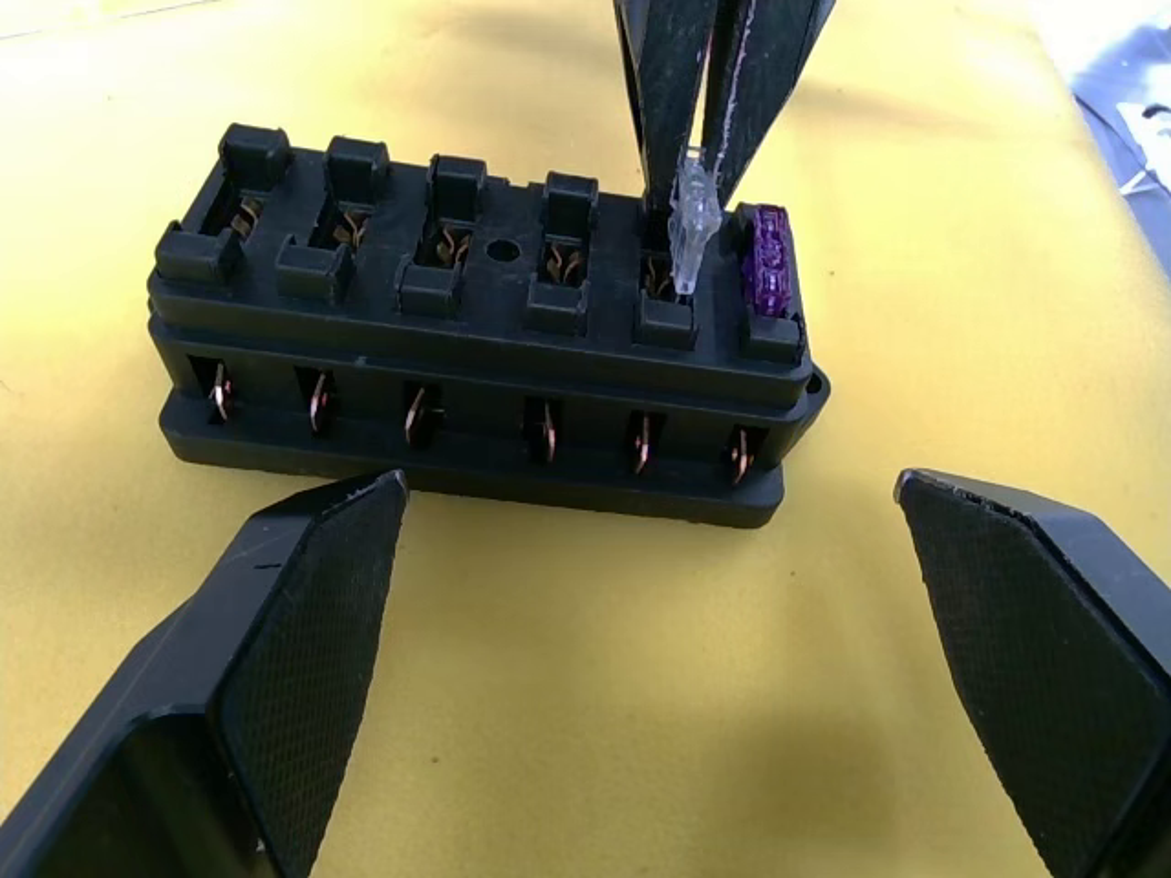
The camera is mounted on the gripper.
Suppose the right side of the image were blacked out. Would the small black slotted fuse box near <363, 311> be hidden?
no
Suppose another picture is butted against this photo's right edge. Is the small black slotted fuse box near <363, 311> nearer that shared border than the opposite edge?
no
